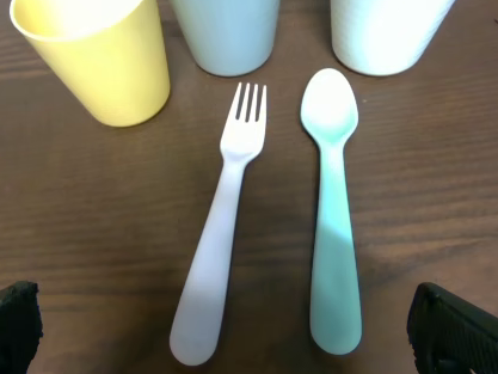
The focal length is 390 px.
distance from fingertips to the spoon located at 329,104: 17.4 centimeters.
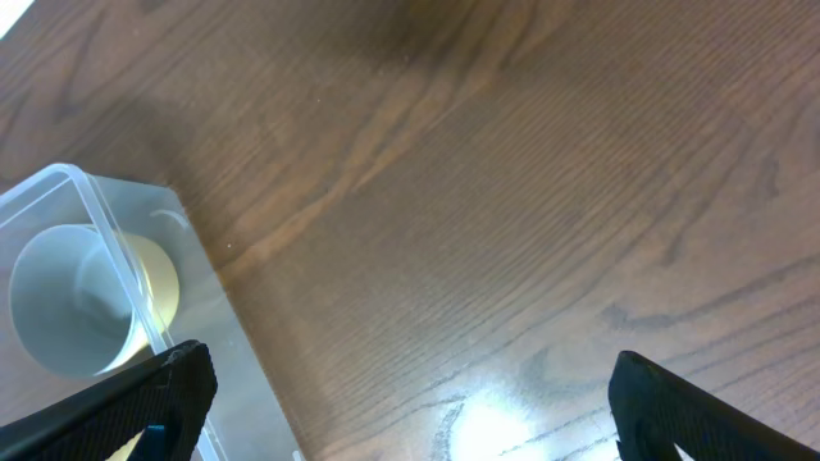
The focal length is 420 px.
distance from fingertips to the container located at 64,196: 33.2 centimeters.
